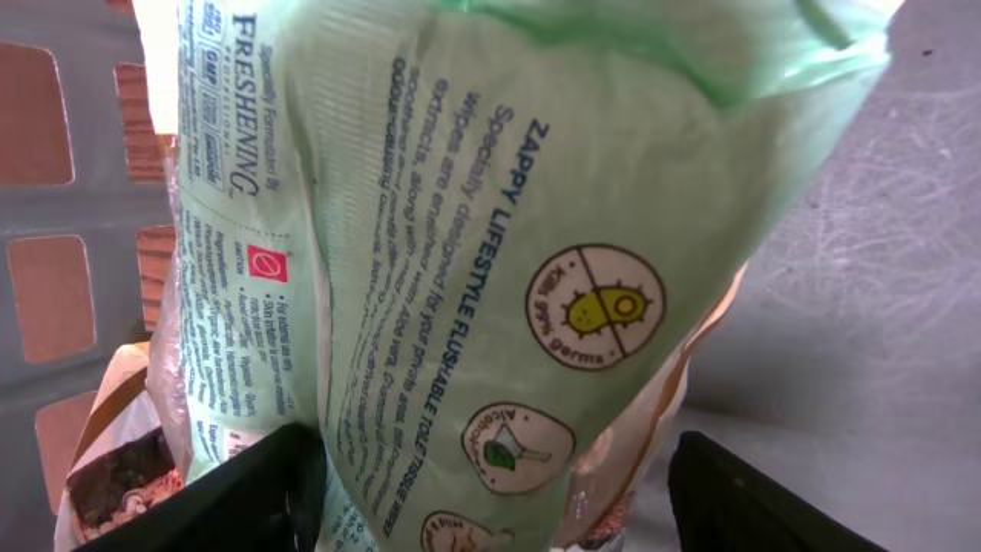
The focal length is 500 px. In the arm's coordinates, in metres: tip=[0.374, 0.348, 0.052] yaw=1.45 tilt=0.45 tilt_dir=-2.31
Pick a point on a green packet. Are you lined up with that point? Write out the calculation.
Green packet: at (495, 175)
Where the gripper would land: (487, 453)
Offset right in the picture ≈ 0.011 m
Offset up in the picture ≈ 0.053 m
Picture right, in the arm's axes = (cos(yaw), sin(yaw)) = (cos(1.45), sin(1.45)) = (0.121, 0.993)
Picture up, in the arm's axes = (-sin(yaw), cos(yaw)) = (-0.993, 0.121)
Move = offset right * picture right + offset up * picture up = 0.011 * (0.121, 0.993) + 0.053 * (-0.993, 0.121) = (-0.051, 0.017) m
New position = tip + move = (0.374, 0.348) + (-0.051, 0.017) = (0.323, 0.365) m
Length of the move = sqrt((-0.051)^2 + 0.017^2) = 0.054 m
Lined up (within 0.02 m)? 0.054 >= 0.02, so no
